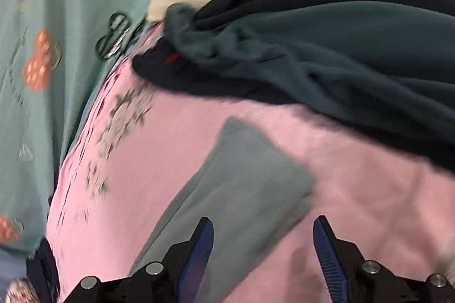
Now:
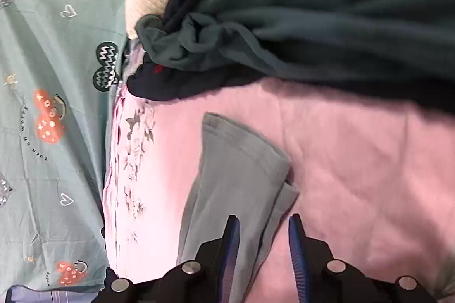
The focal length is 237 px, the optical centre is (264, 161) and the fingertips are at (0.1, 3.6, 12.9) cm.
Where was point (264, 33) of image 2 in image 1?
[317, 67]
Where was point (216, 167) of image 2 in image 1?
[227, 167]
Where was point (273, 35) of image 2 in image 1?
[327, 72]
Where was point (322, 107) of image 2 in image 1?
[350, 143]
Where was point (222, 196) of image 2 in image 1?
[225, 195]
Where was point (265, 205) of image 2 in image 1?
[279, 210]
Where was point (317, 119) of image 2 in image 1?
[344, 151]
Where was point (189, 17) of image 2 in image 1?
[237, 24]
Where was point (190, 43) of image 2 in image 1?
[230, 47]
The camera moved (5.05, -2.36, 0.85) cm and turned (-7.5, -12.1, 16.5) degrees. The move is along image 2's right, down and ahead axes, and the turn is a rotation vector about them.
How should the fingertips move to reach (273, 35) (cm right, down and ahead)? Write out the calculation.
In image 1: (327, 72)
Lens distortion: significant, but it mostly cancels in the depth
Corrected for the turn = (327, 72) rotated by (7.5, 12.1, -16.5) degrees = (352, 2)
Disparity in x = 352 - 273 = 79 px
Pixels from centre = 352 - 264 = 88 px
Depth = (focal length · move right - pixels from centre · move ahead) / disparity = (237 · 5.05 - 88 · 0.85) / 79 = (1196.85 - 74.8) / 79 = 1122.05 / 79 = 14.2 cm
Right of the camera ≈ 0.6 cm
Down from the camera ≈ -8.4 cm
Offset = (right, down, depth) - fingertips = (0.6, -8.4, 14.2) - (0.1, 3.6, 12.9) = (0.5, -12.0, 1.3) cm
Between the fingers? no
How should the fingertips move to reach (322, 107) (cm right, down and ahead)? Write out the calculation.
In image 1: (350, 143)
Lens distortion: small
Corrected for the turn = (350, 143) rotated by (7.5, 12.1, -16.5) degrees = (400, 73)
Disparity in x = 400 - 322 = 78 px
Pixels from centre = 400 - 264 = 136 px
Depth = (focal length · move right - pixels from centre · move ahead) / disparity = (237 · 5.05 - 136 · 0.85) / 78 = (1196.85 - 115.6) / 78 = 1081.25 / 78 = 13.9 cm
Right of the camera = (x - centre x) · depth / focal length = (322 - 264) · 13.9 / 237 = 3.4 cm
Down from the camera = (y - centre y) · depth / focal length = (107 - 161) · 13.9 / 237 = -3.2 cm
Offset = (right, down, depth) - fingertips = (3.4, -3.2, 13.9) - (0.1, 3.6, 12.9) = (3.3, -6.8, 1.0) cm
Between the fingers? no
